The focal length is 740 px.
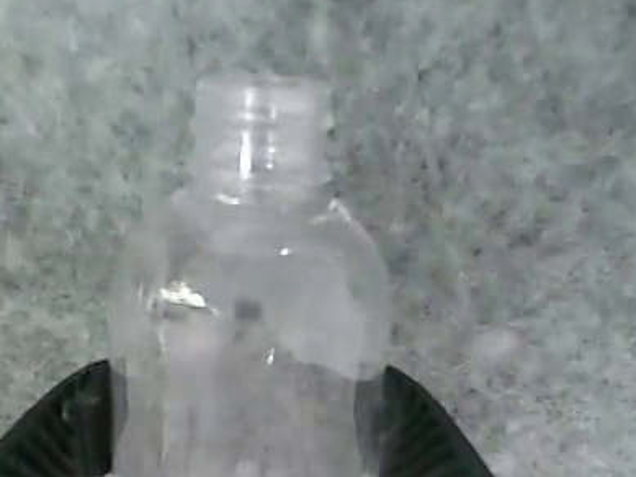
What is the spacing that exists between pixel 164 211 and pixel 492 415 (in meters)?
0.074

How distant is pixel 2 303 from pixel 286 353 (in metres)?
0.050

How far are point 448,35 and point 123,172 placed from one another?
56 millimetres

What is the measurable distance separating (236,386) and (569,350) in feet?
0.205

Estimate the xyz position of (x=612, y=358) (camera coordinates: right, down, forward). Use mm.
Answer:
(55, 23, 142)

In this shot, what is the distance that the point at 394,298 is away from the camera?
0.132 meters

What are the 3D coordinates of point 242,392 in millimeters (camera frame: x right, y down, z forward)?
(-13, 27, 125)

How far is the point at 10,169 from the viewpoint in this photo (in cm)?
11.7

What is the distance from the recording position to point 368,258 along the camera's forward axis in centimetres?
12.7

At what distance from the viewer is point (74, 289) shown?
12.5cm

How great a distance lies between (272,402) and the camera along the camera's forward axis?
12.6 cm

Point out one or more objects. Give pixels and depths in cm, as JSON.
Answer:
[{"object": "bottle", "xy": [249, 285], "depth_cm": 11.9}]

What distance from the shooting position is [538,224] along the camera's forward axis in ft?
0.429

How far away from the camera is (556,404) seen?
0.143m

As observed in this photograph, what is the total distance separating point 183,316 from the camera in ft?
0.393
